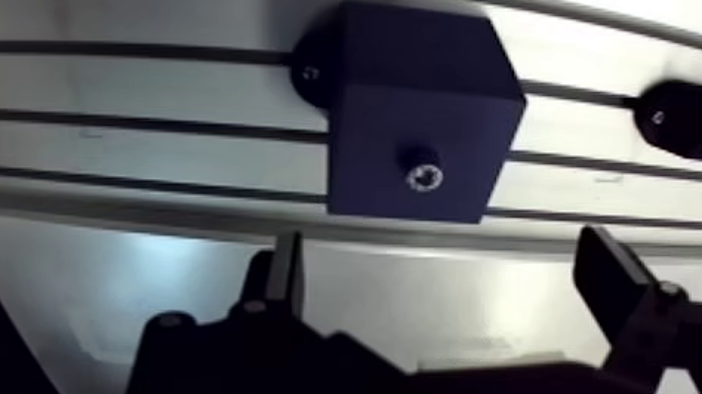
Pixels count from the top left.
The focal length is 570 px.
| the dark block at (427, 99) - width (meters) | 0.077 |
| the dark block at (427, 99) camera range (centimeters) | 21.9 |
